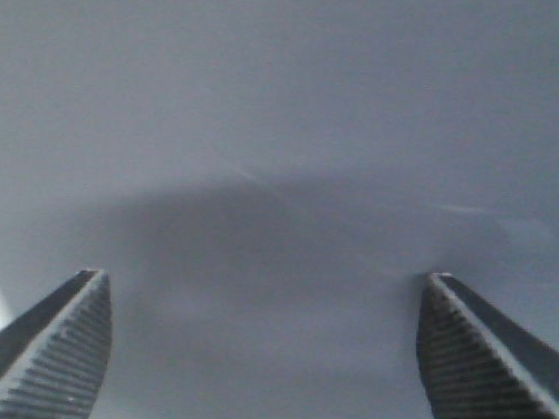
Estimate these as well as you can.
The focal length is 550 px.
Q1. Which sits in front relative to the camera, point <425, 315> or point <335, 321>?
A1. point <425, 315>

Q2. Estimate the camera's range to point <516, 372>. Answer in meters. Leave out the unit.
A2. 0.082

Q3. Report the depth value at point <243, 340>. Answer in meters. Leave out the unit.
A3. 0.151

Q4. Point <243, 340> from point <516, 372>, distance, in meters? Leave out the unit.
A4. 0.083

Q5. Let me know whether point <273, 383> is farther from the camera than 0.09m.
A5. Yes.

Q6. Let me know the depth of point <316, 200>. Answer in meters. Leave out the unit.
A6. 0.125

Q7. How far away does point <49, 208> sit from the point where this was shot, in meters? Leave out the unit.
A7. 0.144

Q8. Say how far point <425, 315> is from point <273, 383>. Answer in meters. Leave out the unit.
A8. 0.058

